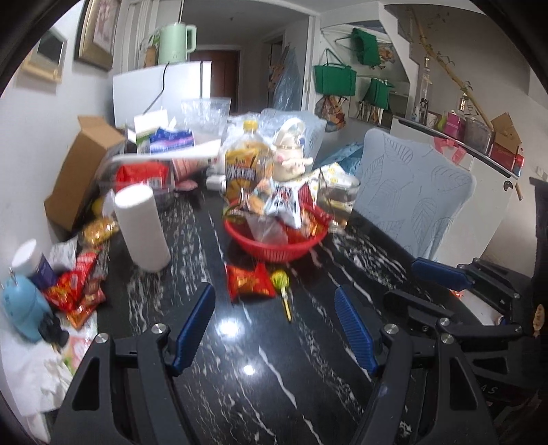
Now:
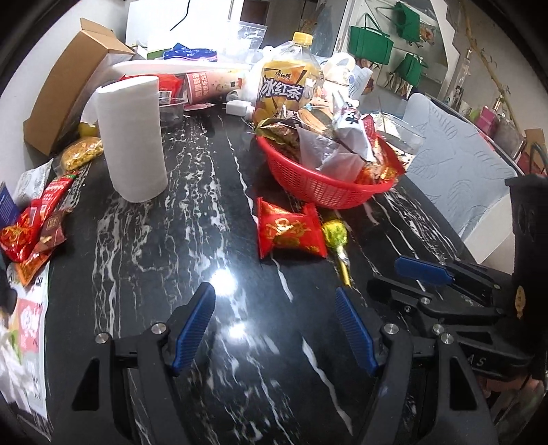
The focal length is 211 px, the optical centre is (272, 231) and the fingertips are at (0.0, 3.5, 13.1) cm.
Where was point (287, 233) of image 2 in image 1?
[244, 285]
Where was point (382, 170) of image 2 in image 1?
[311, 229]
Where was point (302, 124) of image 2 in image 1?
[249, 210]
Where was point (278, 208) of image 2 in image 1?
[238, 269]
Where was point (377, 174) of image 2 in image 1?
[308, 233]
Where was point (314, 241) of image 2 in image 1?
[264, 287]
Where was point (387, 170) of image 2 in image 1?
[316, 228]
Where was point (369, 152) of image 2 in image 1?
[297, 221]
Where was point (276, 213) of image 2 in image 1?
[236, 273]
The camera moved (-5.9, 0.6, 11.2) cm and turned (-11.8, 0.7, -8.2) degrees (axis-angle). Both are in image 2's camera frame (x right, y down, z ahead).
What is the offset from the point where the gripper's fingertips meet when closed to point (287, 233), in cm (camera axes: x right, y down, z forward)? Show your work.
Match in image 1: (244, 285)
Lens distortion: small
Corrected for the turn = (244, 285) rotated by (11.8, -0.7, 8.2) degrees = (238, 236)
Shift in x = 238 - 287 = -49 px
Pixels from centre = 238 - 272 = -34 px
Depth = (focal length * move right - pixels from centre * move ahead) / shift = (211 * (-5.9) - (-34) * 11.2) / (-49) = (-1244.9 - (-380.8)) / (-49) = -864.1 / (-49) = 17.6 cm
Right of the camera = (x - centre x) * depth / focal length = (287 - 272) * 17.6 / 211 = 1.3 cm
Down from the camera = (y - centre y) * depth / focal length = (233 - 231) * 17.6 / 211 = 0.2 cm
Offset = (right, down, depth) - fingertips = (1.3, 0.2, 17.6) - (0.0, 3.5, 13.1) = (1.3, -3.3, 4.5) cm
Between the fingers? no
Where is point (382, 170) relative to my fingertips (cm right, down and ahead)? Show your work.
Match in image 1: (311, 229)
Lens distortion: too large to triangulate
Estimated depth: about 19.9 cm
Right of the camera: about 11.8 cm
Down from the camera: about -6.6 cm
Offset = (right, down, depth) - fingertips = (11.8, -6.6, 19.9) - (0.0, 3.5, 13.1) = (11.8, -10.1, 6.8) cm
Between the fingers? no
